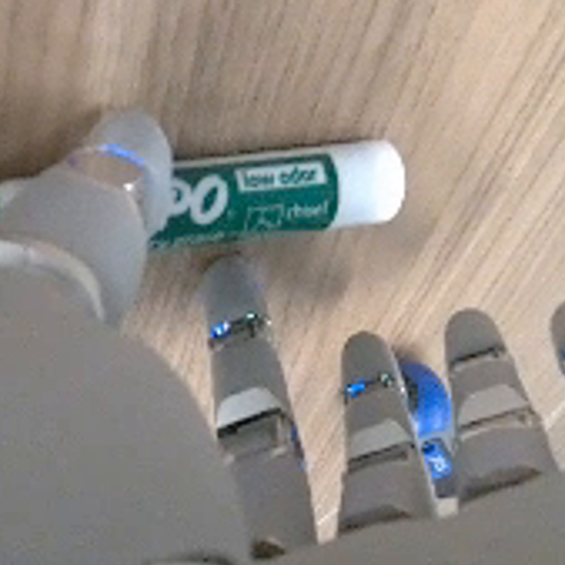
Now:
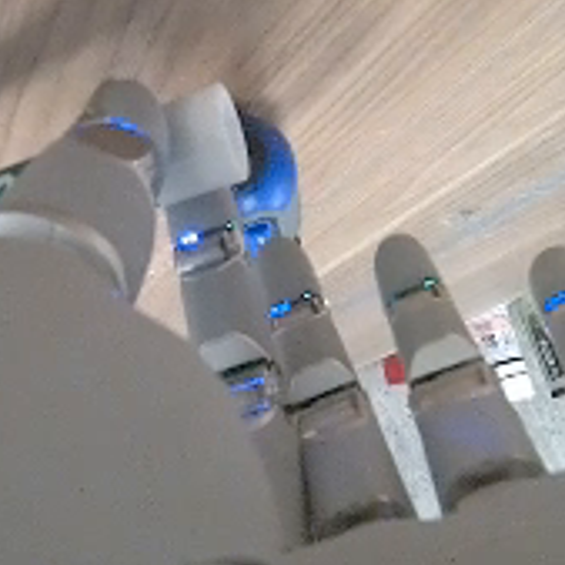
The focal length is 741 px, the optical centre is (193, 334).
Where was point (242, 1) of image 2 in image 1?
[369, 283]
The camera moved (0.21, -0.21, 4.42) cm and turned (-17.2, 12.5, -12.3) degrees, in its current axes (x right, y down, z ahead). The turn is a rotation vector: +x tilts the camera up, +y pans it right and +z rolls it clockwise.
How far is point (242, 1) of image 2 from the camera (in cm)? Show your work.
Same point in image 1: (369, 283)
Lens distortion: small, but non-square pixels can throw off triangulation
Depth by eye ≈ 18.0 cm
